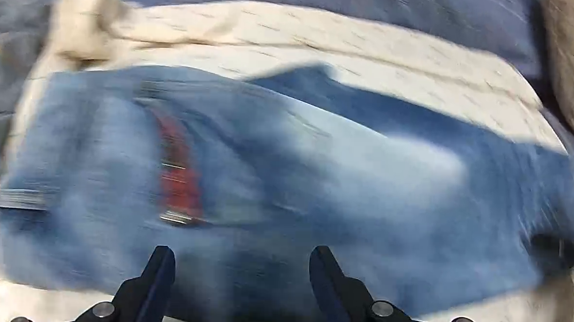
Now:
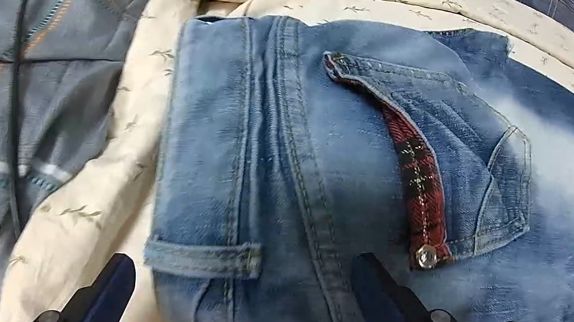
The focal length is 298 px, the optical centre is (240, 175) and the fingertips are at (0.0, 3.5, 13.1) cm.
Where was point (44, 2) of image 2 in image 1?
out of view
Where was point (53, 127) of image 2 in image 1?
out of view
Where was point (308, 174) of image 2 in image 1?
[97, 161]
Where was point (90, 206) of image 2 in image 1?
out of view
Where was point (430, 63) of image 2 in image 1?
[221, 87]
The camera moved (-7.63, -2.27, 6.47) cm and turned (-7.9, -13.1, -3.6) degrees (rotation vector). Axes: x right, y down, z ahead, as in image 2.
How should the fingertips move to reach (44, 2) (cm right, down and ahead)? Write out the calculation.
Same point in image 1: out of view, so can't triangulate
Estimated depth ~ 18.0 cm
Right of the camera ~ -16.7 cm
Down from the camera ~ -14.8 cm
Offset = (right, down, depth) - fingertips = (-16.7, -14.8, 18.0) - (0.0, 3.5, 13.1) = (-16.7, -18.3, 4.9) cm
Is that point where the fingertips would close? no
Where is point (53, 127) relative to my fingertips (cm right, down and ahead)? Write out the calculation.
Same point in image 1: out of view, so can't triangulate
Estimated depth ~ 15.8 cm
Right of the camera ~ -11.7 cm
Down from the camera ~ -3.0 cm
Offset = (right, down, depth) - fingertips = (-11.7, -3.0, 15.8) - (0.0, 3.5, 13.1) = (-11.7, -6.5, 2.7) cm
Is that point where the fingertips would close? no
